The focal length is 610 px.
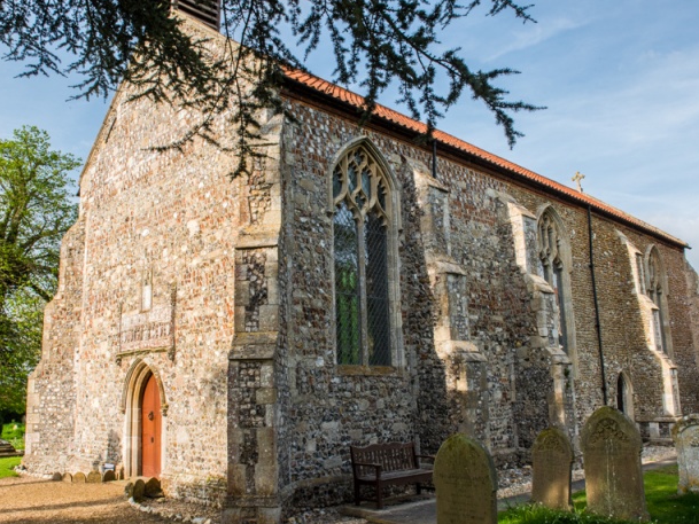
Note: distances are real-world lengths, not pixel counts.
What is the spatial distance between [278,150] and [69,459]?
9.15 metres

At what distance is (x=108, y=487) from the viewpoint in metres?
12.3

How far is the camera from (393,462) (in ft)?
37.2

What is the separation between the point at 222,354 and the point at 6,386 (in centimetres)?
1717

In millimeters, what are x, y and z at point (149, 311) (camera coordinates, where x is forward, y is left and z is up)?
(12593, 4148, -1024)

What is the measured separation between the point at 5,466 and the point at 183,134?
11.7m

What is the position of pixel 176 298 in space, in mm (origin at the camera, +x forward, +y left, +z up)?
(11966, 3415, -723)

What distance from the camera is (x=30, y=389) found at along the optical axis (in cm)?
1544

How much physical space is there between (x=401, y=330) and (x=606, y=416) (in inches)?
195

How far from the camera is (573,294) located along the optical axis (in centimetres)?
1931

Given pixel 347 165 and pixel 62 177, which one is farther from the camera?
pixel 62 177

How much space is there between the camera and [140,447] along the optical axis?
12.8 m

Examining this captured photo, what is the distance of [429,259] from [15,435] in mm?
32224

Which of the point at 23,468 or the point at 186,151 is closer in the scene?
the point at 186,151

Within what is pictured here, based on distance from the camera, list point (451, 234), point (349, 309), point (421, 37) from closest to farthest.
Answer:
1. point (421, 37)
2. point (349, 309)
3. point (451, 234)

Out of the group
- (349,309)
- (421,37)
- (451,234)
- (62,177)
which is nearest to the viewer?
(421,37)

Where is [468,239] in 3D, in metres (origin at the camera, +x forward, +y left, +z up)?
(15.13, -2.91, 0.56)

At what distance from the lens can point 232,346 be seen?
958 cm

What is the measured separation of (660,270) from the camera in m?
25.7

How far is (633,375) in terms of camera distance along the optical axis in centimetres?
2105

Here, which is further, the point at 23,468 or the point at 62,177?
the point at 62,177

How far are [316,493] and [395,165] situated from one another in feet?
23.2

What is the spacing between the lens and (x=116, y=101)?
49.8 feet
